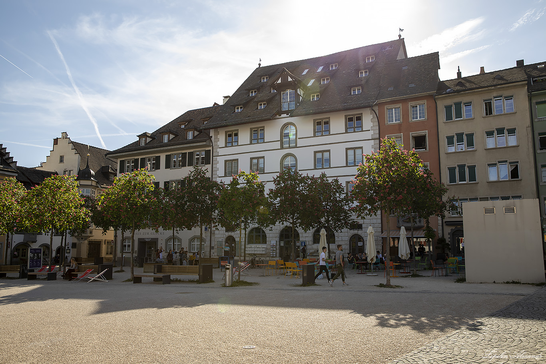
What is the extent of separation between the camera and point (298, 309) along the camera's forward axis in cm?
1207

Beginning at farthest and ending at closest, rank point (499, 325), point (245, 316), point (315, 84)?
point (315, 84), point (245, 316), point (499, 325)

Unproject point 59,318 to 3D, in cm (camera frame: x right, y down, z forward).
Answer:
(-530, 338, 1125)

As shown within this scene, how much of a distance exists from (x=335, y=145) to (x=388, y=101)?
570 cm

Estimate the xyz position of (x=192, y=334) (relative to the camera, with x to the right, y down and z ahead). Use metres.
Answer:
(-1.58, 2.99, 8.89)

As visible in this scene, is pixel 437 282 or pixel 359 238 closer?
pixel 437 282

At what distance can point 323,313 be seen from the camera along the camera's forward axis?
445 inches

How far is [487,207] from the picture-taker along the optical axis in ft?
60.8

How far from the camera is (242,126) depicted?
1724 inches

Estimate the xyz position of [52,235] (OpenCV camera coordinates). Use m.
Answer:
(-13.76, 3.36, 28.25)

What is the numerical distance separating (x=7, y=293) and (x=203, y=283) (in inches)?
321

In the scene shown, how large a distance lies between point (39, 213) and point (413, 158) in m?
21.8

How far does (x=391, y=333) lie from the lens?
338 inches

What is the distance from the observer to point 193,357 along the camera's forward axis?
23.1 ft

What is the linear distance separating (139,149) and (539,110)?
37433 millimetres

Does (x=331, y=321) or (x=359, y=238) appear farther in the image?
(x=359, y=238)

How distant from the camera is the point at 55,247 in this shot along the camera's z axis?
168 ft

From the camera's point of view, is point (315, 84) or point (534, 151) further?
point (315, 84)

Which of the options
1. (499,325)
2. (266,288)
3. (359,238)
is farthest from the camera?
(359,238)

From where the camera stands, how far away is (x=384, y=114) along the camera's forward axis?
124 ft

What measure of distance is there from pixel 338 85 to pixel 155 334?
3679 centimetres

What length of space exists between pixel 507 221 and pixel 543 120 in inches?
763

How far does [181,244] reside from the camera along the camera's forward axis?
1773 inches
